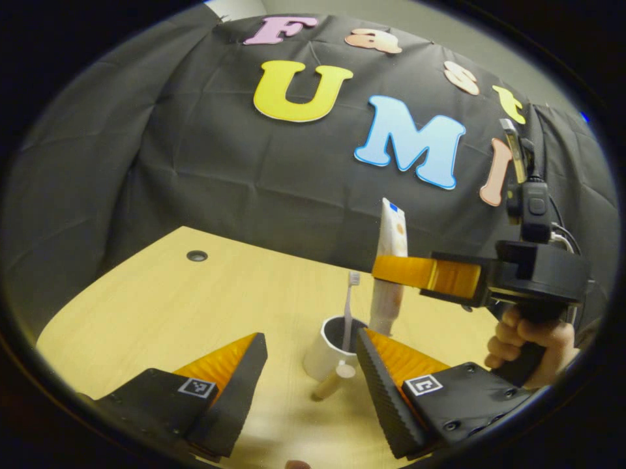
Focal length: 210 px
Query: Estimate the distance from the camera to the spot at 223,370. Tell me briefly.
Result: 8.0 cm from the camera.
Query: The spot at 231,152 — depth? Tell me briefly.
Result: The camera is 64.3 cm from the spot at 231,152.
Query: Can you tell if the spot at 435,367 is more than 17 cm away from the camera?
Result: No
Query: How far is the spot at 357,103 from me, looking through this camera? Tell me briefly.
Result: Approximately 59.0 cm.
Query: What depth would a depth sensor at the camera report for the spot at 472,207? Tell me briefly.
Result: The spot at 472,207 sits about 64.7 cm away.
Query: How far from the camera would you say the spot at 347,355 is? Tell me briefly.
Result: Approximately 22.6 cm.
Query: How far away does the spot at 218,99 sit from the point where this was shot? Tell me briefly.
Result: About 57.2 cm.
